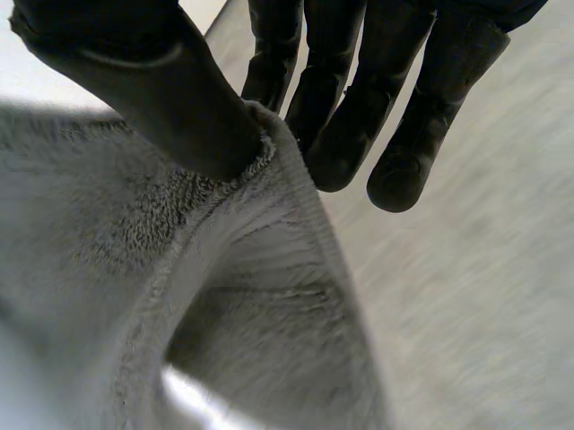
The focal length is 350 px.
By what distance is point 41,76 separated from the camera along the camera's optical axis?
27.43 inches

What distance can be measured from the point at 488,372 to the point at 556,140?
1.226 feet

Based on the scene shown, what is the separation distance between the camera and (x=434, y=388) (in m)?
0.567

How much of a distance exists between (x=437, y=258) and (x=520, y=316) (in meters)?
0.143

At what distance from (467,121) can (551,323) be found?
13.40 inches

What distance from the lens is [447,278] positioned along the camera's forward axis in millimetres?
581

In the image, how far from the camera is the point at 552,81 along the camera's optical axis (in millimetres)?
554

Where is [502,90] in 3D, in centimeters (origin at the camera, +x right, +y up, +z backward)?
(36.5, 20.2, -58.4)

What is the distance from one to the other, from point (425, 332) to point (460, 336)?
0.053 meters

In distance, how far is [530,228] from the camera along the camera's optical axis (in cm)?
54.0

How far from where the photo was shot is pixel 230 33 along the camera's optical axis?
87.1cm

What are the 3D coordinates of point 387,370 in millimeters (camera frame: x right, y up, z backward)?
(177, -272, -602)

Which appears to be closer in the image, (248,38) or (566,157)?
(566,157)

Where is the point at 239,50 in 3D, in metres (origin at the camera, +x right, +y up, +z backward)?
(-0.108, 0.391, -0.852)

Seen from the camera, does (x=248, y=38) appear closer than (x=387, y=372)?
No

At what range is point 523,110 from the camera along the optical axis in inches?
22.31

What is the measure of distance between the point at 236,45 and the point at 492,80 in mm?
569

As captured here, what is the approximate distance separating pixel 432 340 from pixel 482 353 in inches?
2.88

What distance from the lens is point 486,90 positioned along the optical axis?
1.952 feet

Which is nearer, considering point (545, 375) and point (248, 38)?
point (545, 375)

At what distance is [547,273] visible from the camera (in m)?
0.523
